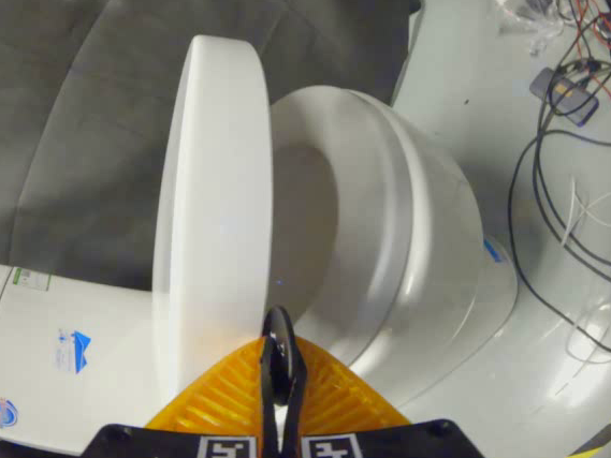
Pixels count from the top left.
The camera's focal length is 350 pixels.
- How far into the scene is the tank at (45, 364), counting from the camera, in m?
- around 0.315 m
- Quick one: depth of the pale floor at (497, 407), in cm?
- around 39.1 cm
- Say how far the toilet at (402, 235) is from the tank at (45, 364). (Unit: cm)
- around 43.5 cm
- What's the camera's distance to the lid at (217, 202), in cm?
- around 12.3 cm
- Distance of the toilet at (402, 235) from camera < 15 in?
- yes
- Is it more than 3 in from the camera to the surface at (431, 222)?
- yes
